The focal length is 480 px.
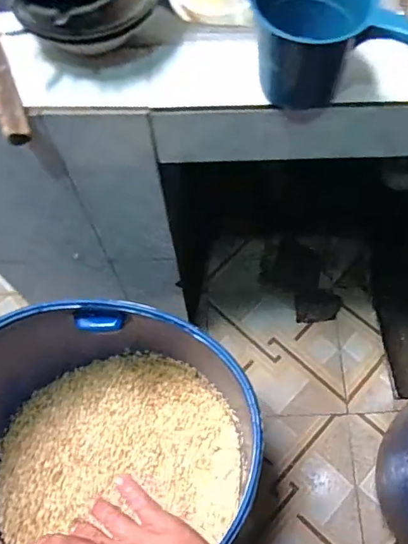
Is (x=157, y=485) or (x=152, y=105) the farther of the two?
(x=157, y=485)

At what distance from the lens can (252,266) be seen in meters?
1.583

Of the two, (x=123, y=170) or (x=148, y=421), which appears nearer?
(x=123, y=170)

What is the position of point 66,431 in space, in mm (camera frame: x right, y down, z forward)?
(-341, 398, 1176)

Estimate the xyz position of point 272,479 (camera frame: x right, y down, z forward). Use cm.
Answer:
(19.1, 57.7, 126.5)

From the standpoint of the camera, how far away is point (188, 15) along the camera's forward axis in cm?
85.1

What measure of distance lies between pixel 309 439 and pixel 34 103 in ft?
3.522

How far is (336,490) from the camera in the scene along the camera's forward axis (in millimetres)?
1237

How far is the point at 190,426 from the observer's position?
3.959 feet

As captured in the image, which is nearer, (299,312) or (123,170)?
(123,170)

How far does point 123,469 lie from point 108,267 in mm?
503

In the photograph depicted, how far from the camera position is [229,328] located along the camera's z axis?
1487 mm

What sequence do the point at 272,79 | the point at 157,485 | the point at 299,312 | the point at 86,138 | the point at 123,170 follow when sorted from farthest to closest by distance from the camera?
the point at 299,312, the point at 157,485, the point at 123,170, the point at 86,138, the point at 272,79

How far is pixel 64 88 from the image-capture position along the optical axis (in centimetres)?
66.8

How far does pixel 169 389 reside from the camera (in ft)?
4.099

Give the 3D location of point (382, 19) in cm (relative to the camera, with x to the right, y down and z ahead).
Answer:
(19.4, -27.0, 54.4)

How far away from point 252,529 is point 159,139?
1.026 metres

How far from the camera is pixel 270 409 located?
4.471ft

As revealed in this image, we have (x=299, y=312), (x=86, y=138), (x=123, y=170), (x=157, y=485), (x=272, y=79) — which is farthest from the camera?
(x=299, y=312)

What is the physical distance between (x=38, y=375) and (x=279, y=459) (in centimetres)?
68.0

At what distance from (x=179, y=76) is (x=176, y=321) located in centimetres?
38.0

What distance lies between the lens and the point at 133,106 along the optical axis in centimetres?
65.7

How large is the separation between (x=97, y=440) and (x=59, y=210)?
603 millimetres
